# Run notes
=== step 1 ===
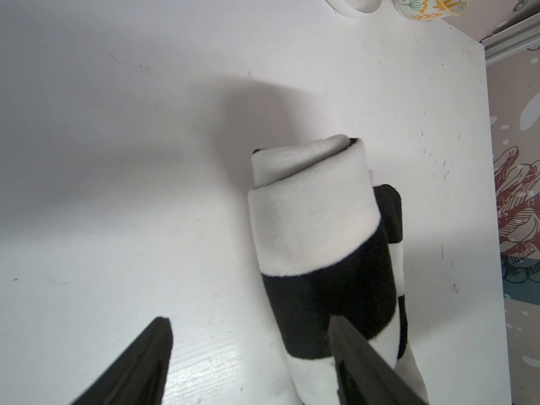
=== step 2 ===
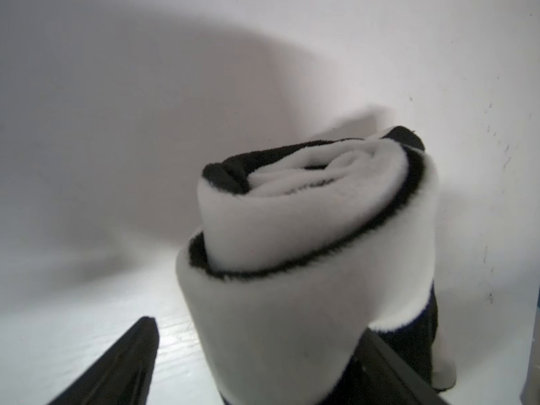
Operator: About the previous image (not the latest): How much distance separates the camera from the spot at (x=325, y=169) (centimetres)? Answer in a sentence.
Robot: I'd say 13.1 cm.
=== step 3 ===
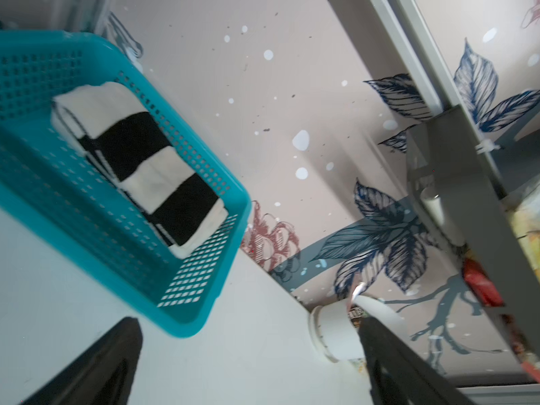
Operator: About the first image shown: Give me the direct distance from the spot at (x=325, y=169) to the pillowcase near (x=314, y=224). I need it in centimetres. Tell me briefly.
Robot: Roughly 3.0 cm.
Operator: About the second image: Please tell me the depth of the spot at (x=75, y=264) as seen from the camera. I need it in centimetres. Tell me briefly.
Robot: Around 10.1 cm.
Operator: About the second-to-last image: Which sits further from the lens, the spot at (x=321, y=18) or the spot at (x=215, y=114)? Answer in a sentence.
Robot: The spot at (x=321, y=18) is further.
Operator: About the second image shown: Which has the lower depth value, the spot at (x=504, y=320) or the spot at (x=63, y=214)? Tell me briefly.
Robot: The spot at (x=63, y=214), by the look of it.
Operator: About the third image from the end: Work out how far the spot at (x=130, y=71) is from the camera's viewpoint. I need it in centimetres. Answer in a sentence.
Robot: The spot at (x=130, y=71) sits about 16.0 cm away.
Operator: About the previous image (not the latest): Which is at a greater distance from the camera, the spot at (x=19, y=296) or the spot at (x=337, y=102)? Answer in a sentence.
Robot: My answer is the spot at (x=337, y=102).
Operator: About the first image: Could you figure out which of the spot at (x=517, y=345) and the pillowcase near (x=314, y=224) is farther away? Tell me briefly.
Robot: The spot at (x=517, y=345), by depth.
